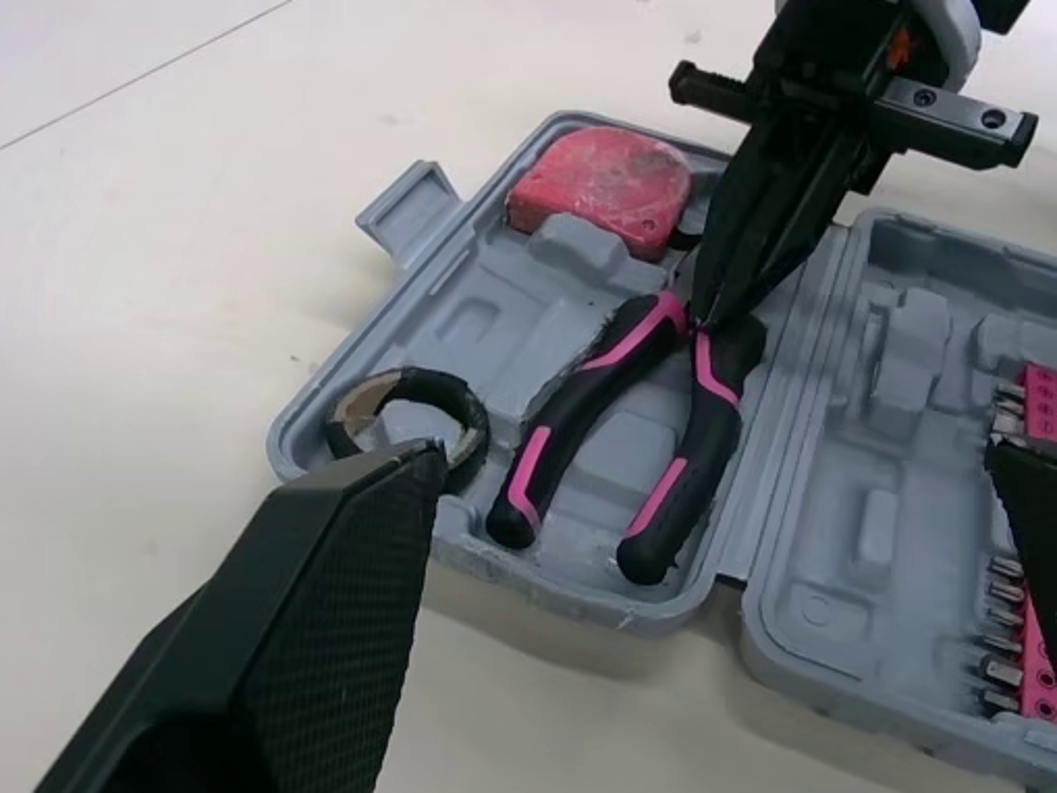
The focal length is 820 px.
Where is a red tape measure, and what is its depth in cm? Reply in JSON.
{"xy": [603, 179], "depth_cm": 30.5}
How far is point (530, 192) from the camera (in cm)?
29.3
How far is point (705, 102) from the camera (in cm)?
26.2
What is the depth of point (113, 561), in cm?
20.3
